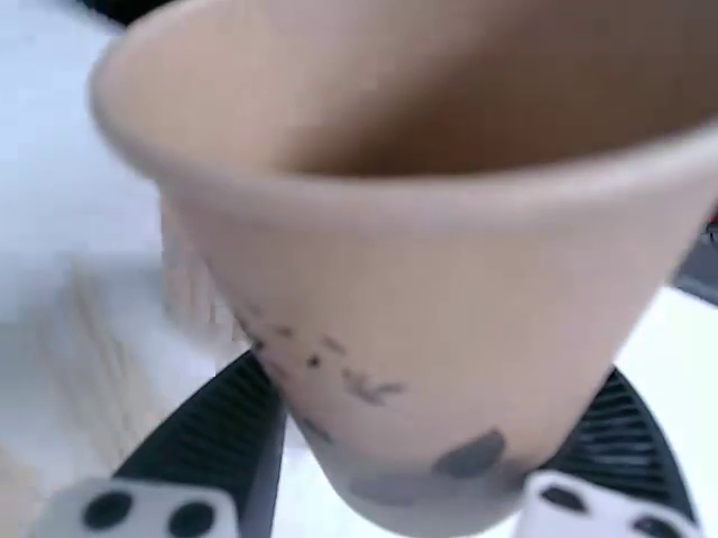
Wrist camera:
Depth estimate for the surface at column 47, row 67, please. I need it in cm.
Answer: 43.1
How far from the camera would you say the surface at column 657, row 383 is, in cm?
Answer: 41.2
Which object lies further away from the lens, the surface at column 138, row 185 or the surface at column 598, row 411?
Answer: surface at column 138, row 185
As seen in the photo, which lies farther from the camera: the surface at column 650, row 512 or the surface at column 84, row 183?
Answer: surface at column 84, row 183
Compute the depth of the surface at column 33, row 506 in camera coordinates. I need it in cm.
Answer: 26.6
Estimate the true distance between the surface at column 33, row 506 and the surface at column 657, row 383. I need it in cm.
Answer: 43.9
How far off is the surface at column 47, row 67 from the surface at column 598, row 411, in cm?
Answer: 49.2
